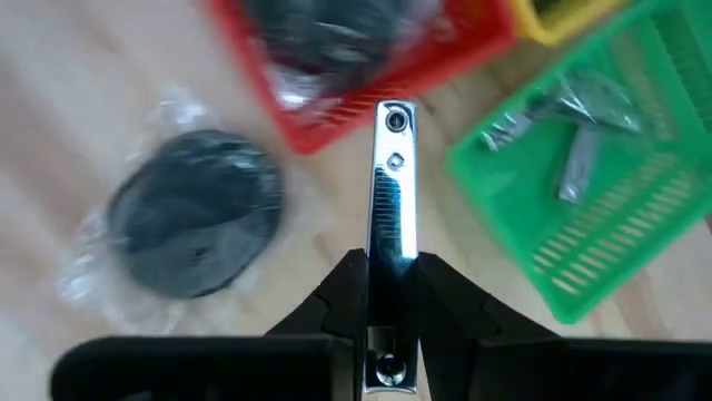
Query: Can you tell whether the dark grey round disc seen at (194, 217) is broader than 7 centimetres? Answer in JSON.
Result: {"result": true}
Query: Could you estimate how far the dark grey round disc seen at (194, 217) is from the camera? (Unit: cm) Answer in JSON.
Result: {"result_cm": 19.1}
